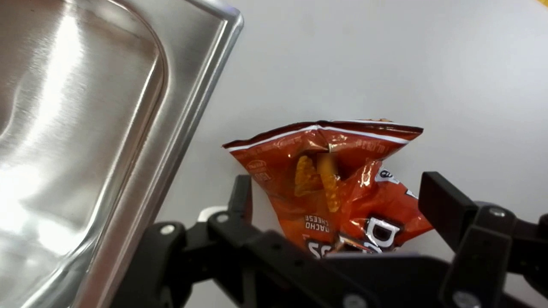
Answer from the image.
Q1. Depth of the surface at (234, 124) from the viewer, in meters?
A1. 0.249 m

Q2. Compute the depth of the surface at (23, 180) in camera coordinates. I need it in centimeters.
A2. 27.1 cm

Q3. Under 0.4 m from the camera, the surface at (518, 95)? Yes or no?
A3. yes

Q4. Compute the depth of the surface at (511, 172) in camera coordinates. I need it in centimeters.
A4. 27.1 cm

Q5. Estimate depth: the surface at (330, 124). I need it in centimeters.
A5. 20.2 cm

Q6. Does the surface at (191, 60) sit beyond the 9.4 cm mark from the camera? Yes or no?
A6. yes

